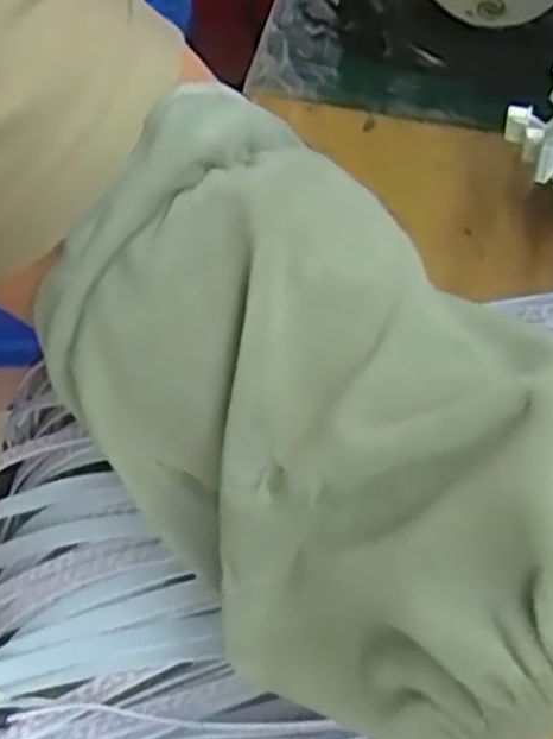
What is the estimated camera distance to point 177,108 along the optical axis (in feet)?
0.805

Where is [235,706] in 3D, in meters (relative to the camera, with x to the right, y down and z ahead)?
(-0.012, 0.096, 0.256)

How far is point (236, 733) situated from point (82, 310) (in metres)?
0.126

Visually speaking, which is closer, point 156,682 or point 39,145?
point 39,145

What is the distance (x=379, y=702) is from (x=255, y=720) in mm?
64

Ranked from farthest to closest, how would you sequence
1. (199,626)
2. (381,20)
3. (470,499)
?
(381,20) → (199,626) → (470,499)

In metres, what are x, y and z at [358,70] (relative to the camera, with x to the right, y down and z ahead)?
(0.037, -0.134, 0.402)

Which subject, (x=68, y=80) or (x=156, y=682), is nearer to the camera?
(x=68, y=80)

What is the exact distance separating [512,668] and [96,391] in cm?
12.8

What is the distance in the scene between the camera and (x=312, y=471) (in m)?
0.205

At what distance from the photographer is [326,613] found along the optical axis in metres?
0.208

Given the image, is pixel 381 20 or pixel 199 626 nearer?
pixel 199 626

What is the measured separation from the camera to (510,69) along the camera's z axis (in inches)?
14.98

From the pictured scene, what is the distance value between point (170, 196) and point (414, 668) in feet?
0.446

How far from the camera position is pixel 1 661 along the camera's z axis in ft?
0.894

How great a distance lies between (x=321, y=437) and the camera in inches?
8.15

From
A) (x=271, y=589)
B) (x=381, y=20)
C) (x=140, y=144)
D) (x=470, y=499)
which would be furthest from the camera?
(x=381, y=20)

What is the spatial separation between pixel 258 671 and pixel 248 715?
4.1 cm

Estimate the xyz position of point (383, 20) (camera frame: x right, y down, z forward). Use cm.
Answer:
(4.7, -15.2, 39.2)

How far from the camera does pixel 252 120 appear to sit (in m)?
0.256

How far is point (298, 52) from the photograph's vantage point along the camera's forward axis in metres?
0.415

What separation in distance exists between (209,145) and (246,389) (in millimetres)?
74

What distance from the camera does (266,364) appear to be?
218mm
